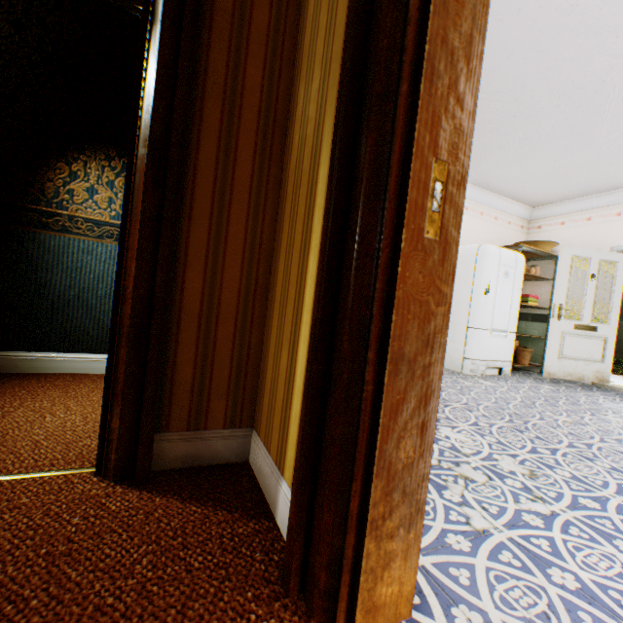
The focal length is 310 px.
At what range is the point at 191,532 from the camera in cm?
102

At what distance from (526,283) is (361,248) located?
22.9 feet

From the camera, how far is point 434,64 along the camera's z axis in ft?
2.39

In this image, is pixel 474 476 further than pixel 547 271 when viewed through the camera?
No

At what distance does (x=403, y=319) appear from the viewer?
0.74m

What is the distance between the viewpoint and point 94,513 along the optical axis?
1057 mm

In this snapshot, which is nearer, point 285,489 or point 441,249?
point 441,249

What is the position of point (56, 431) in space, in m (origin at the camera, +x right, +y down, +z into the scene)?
(-1.29, 0.61, 1.58)

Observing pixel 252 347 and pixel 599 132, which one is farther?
pixel 599 132

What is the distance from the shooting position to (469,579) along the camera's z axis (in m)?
0.96

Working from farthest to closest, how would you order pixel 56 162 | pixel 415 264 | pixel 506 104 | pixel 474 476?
1. pixel 506 104
2. pixel 56 162
3. pixel 474 476
4. pixel 415 264

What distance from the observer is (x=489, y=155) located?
446 cm

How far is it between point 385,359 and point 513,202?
678 centimetres

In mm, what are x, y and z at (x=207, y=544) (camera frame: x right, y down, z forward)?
(-327, 735, 981)

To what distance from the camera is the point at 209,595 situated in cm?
82

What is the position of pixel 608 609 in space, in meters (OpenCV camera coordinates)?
(0.87, 0.88, 0.92)

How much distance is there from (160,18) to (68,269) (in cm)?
206

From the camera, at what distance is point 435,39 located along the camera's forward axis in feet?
2.38

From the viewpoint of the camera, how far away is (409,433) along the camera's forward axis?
2.55 ft

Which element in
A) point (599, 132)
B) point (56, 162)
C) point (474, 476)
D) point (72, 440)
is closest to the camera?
point (72, 440)

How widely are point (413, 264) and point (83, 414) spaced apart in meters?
2.03

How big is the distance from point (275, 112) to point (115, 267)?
1983 mm

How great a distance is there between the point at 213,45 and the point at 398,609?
2080 mm
